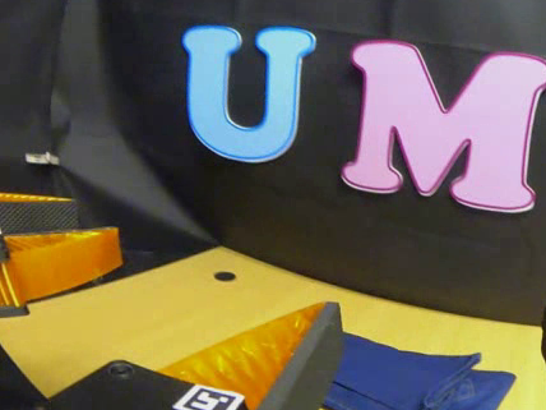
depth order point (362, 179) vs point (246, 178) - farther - point (246, 178)
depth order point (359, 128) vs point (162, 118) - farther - point (162, 118)
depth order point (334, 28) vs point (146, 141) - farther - point (146, 141)
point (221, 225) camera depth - 105.6 centimetres
